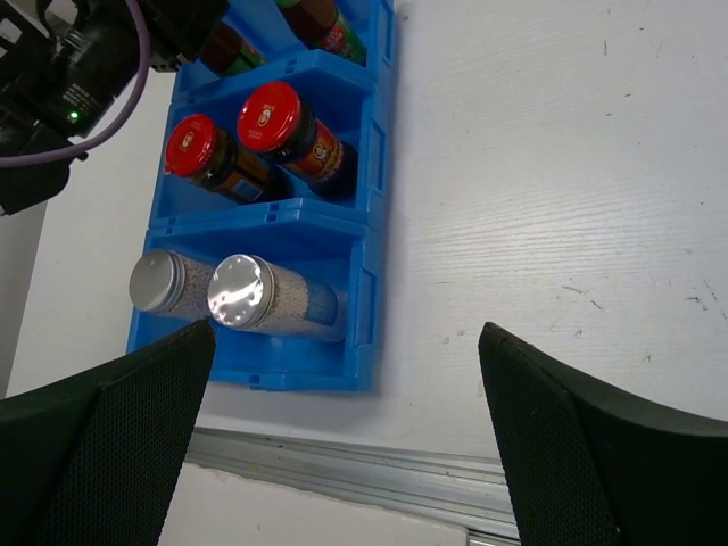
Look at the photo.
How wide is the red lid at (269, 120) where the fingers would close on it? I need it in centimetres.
about 6.5 centimetres

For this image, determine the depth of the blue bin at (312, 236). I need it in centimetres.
about 42.0 centimetres

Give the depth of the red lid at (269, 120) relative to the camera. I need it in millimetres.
about 389 millimetres

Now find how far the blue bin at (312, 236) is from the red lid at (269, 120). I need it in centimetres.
about 10.9 centimetres

